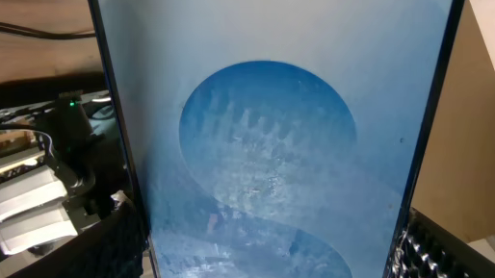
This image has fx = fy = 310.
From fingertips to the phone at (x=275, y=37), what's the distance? Roughly 57 mm.
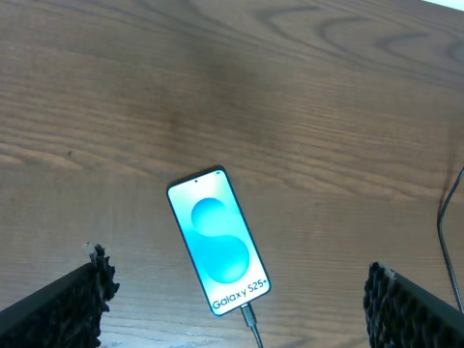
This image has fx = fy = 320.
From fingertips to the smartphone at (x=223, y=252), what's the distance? Roughly 277 mm.
